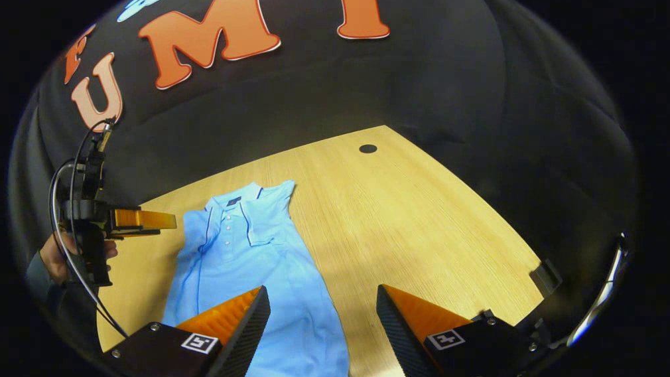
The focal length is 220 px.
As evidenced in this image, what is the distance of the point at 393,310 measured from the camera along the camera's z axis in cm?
10.1

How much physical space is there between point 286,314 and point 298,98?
22.54 inches

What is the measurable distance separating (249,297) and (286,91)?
55.7cm

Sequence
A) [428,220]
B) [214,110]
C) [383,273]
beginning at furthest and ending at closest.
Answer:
[214,110]
[428,220]
[383,273]

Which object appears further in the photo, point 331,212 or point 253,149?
point 253,149

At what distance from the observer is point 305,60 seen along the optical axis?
451 millimetres

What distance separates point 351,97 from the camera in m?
0.59

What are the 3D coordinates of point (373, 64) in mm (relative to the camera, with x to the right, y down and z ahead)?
(118, -401, 506)

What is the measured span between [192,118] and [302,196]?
407 mm

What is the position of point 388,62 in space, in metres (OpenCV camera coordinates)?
(0.163, -0.418, 0.504)

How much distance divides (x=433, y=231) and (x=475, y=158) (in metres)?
0.50

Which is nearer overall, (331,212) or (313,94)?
(331,212)

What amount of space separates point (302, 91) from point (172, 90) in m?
0.36

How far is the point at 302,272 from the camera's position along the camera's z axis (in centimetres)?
30.8

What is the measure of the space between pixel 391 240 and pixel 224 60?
0.59 metres

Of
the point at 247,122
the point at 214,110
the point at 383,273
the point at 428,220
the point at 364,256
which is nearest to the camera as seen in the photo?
the point at 383,273

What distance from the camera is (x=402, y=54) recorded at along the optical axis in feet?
1.59

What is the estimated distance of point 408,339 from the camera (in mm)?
71

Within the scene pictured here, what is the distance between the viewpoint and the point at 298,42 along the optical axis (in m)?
0.41

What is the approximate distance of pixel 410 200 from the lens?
0.41 m

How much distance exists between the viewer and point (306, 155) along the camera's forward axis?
635 mm

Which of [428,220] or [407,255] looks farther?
[428,220]

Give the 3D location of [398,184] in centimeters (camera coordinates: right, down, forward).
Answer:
(14.2, -1.0, 46.2)
